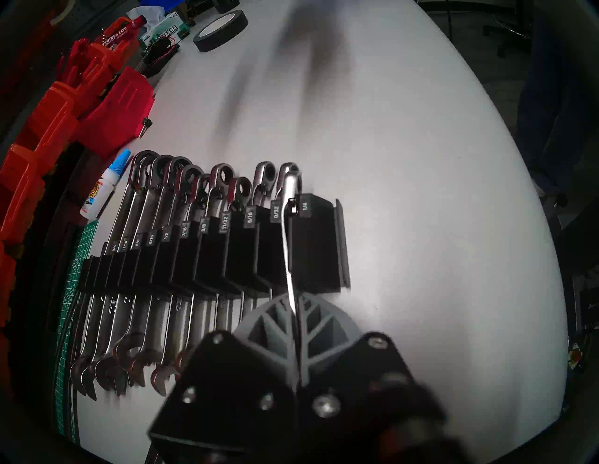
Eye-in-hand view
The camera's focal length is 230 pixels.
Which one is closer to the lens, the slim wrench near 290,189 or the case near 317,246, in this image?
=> Between the slim wrench near 290,189 and the case near 317,246, the one more in the foreground is the case.
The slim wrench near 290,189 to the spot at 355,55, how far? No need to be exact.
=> The Euclidean distance from the slim wrench near 290,189 to the spot at 355,55 measures 182 millimetres.
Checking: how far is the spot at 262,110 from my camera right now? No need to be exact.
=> As far as I can tell, the spot at 262,110 is 224 millimetres from the camera.
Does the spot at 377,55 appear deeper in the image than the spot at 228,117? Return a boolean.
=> false
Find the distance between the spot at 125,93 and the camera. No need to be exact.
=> The spot at 125,93 has a depth from the camera of 296 millimetres.
